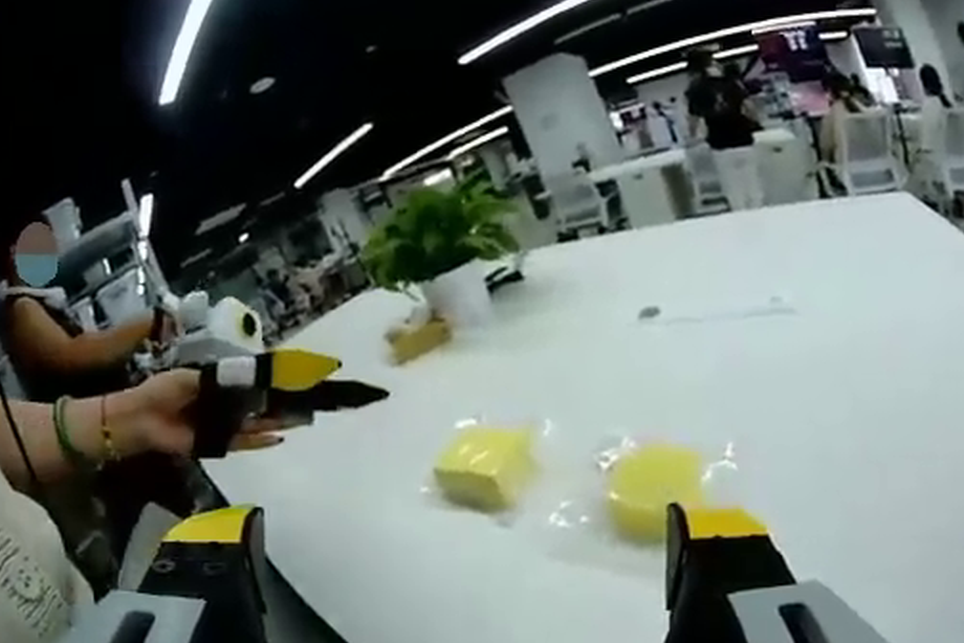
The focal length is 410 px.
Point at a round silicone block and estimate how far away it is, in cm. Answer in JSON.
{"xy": [655, 487], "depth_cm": 26.1}
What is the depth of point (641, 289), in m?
0.690
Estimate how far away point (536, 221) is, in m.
4.803
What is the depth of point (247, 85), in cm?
278.1
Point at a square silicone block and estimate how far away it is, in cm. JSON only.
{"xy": [484, 464], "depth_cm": 37.3}
